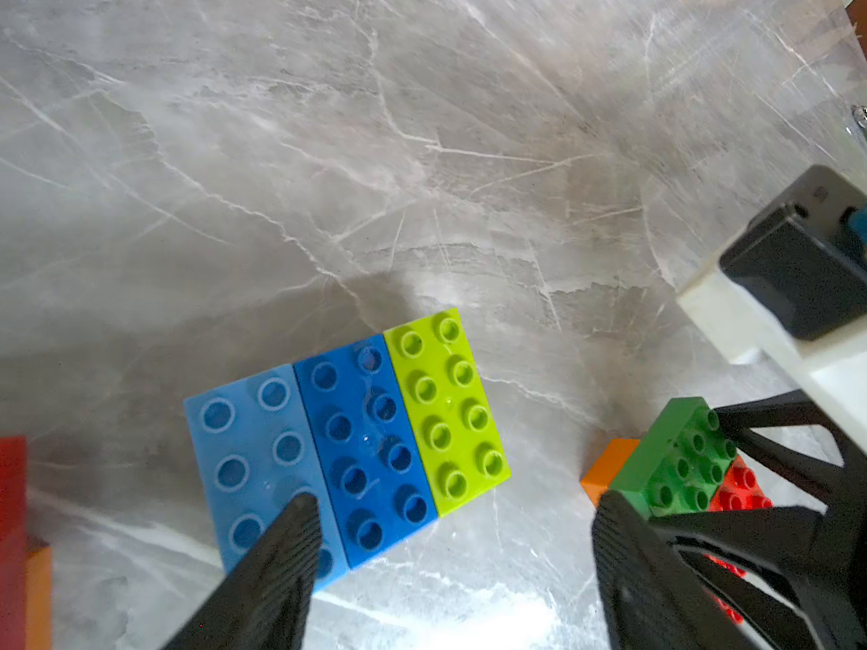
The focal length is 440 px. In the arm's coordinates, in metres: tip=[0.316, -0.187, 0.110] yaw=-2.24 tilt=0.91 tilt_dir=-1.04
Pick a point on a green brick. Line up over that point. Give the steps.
Green brick: at (430, 353)
Spot straight below the gripper: (380, 492)
Gap right in the picture ~ 0.016 m
Gap up in the picture ~ 0.044 m
Picture right, in the arm's axes = (cos(yaw), sin(yaw)) = (cos(-2.24), sin(-2.24)) = (-0.620, -0.784)
Picture up, in the arm's axes = (-sin(yaw), cos(yaw)) = (0.784, -0.620)
Move = gap right * picture right + gap up * picture up = 0.016 * (-0.620, -0.784) + 0.044 * (0.784, -0.620) = (0.025, -0.040) m
Goal = tip + move = (0.316, -0.187) + (0.025, -0.040) = (0.341, -0.227) m
Length of the move = sqrt(0.025**2 + (-0.040)**2) = 0.047 m
Lined up already (within 0.02 m)? 0.047 >= 0.02, so no
